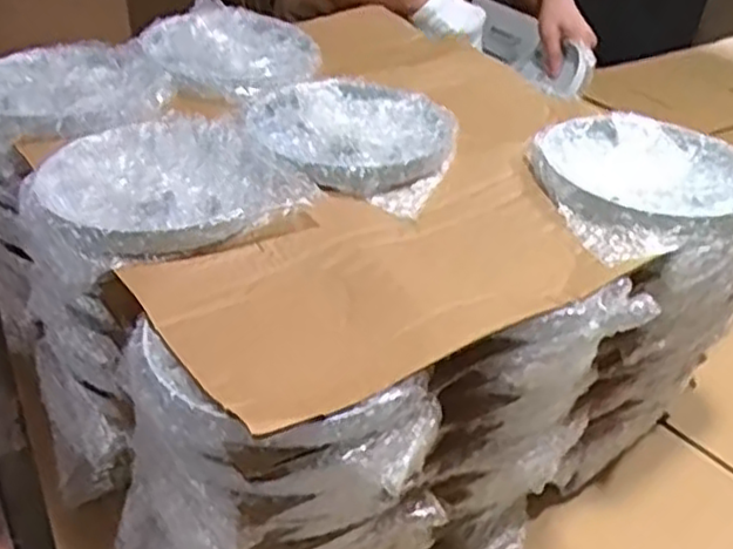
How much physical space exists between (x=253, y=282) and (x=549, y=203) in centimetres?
19.4

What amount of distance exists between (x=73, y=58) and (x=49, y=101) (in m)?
0.072

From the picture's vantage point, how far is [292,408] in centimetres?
34.3

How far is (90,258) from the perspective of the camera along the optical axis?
1.354 feet

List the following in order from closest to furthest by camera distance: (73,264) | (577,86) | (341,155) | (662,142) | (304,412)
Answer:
1. (304,412)
2. (73,264)
3. (341,155)
4. (662,142)
5. (577,86)

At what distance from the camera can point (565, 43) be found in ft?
3.292

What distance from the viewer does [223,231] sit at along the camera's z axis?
0.434 metres

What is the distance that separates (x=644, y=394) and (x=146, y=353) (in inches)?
13.49

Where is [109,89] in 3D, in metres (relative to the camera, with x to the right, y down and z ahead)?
(-0.180, -0.129, 0.564)

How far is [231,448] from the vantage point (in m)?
0.348

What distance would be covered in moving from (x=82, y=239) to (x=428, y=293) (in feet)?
0.594

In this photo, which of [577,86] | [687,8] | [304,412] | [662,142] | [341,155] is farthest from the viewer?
[687,8]

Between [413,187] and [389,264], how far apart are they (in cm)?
7.7

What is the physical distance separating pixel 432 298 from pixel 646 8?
1.532 m

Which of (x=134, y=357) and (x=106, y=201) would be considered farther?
(x=106, y=201)

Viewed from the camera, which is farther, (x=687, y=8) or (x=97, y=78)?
(x=687, y=8)

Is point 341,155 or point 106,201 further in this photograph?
point 341,155

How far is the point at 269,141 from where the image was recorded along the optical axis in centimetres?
51.0

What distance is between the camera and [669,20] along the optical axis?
71.04 inches

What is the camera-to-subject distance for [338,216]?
463mm

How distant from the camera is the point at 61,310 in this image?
0.463 m

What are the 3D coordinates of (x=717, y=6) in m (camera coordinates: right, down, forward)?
(0.786, -0.600, 1.859)

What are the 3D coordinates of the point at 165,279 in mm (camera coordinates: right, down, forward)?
(-104, 3, 416)
